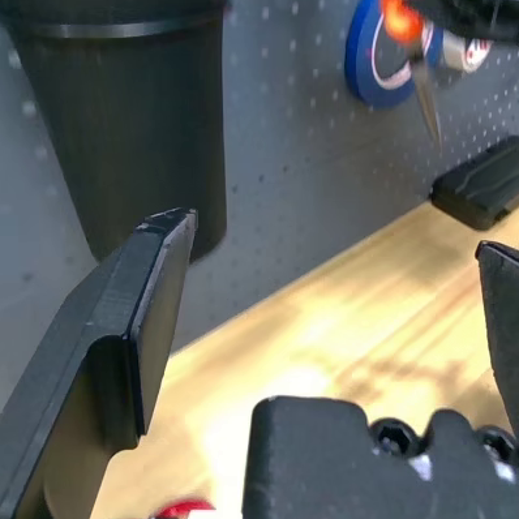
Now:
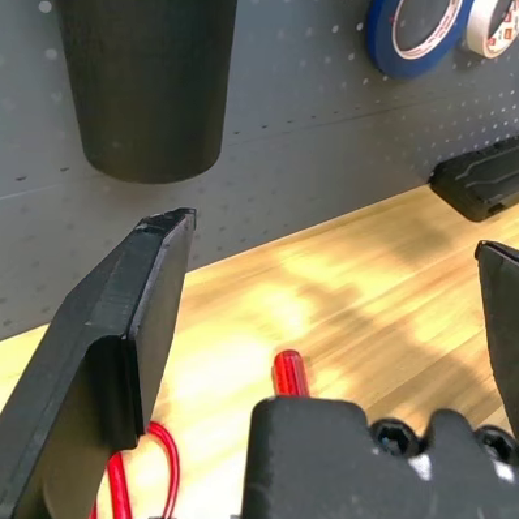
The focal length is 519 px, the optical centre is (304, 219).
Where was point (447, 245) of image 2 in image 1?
[461, 260]
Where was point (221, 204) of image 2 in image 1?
[229, 262]
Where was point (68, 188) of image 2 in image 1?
[76, 277]
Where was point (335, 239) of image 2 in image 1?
[347, 273]
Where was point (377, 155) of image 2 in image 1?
[375, 184]
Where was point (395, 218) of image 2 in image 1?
[402, 241]
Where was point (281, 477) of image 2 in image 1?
on the gripper
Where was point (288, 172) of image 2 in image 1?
[291, 218]
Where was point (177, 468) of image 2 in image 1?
out of view
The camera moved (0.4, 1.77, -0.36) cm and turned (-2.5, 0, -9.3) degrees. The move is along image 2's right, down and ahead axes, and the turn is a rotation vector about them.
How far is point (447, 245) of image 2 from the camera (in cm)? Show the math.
In image 1: (461, 260)
Lens distortion: small
Corrected for the turn = (461, 260) rotated by (2.5, 0, 9.3) degrees = (454, 262)
Disparity in y = 262 - 245 = 17 px
Pixels from centre = 262 - 219 = 43 px
Depth = (focal length * move down - pixels from centre * move ahead) / disparity = (519 * 1.77 - 43 * (-0.36)) / 17 = (918.63 - (-15.48)) / 17 = 934.11 / 17 = 54.9 cm
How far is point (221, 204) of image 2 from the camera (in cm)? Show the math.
In image 1: (229, 262)
Lens distortion: small
Corrected for the turn = (229, 262) rotated by (2.5, 0, 9.3) degrees = (225, 227)
Disparity in y = 227 - 204 = 23 px
Pixels from centre = 227 - 219 = 8 px
Depth = (focal length * move down - pixels from centre * move ahead) / disparity = (519 * 1.77 - 8 * (-0.36)) / 23 = (918.63 - (-2.88)) / 23 = 921.51 / 23 = 40.1 cm
